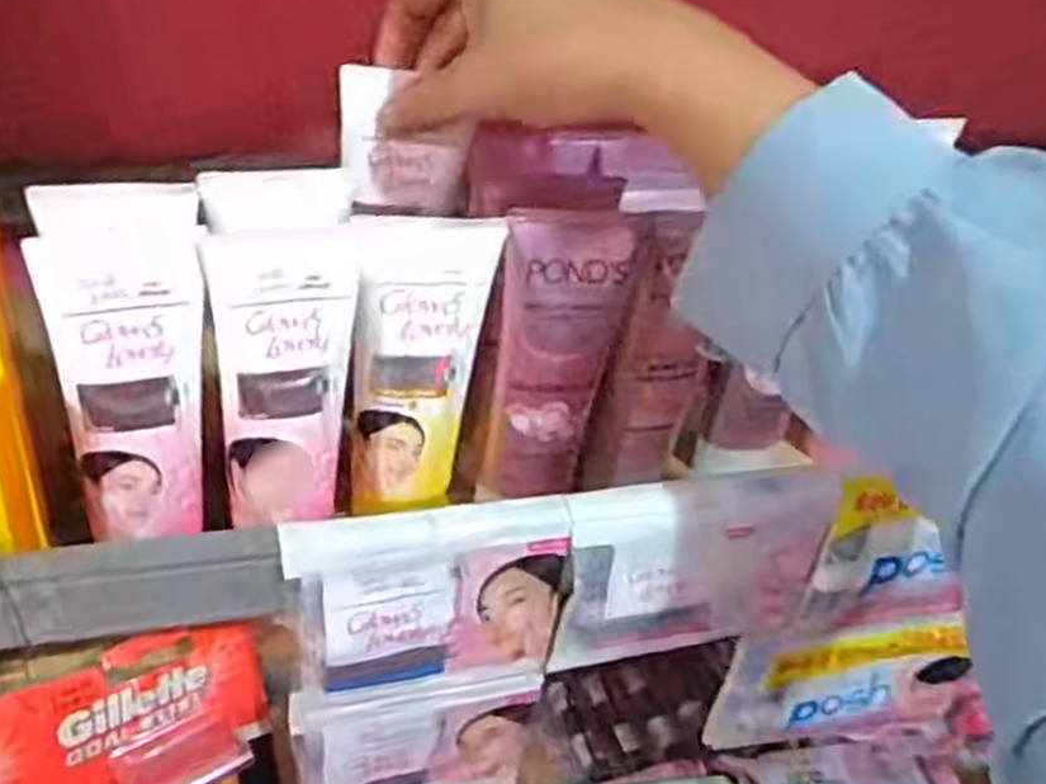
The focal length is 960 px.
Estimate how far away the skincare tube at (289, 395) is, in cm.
37.3
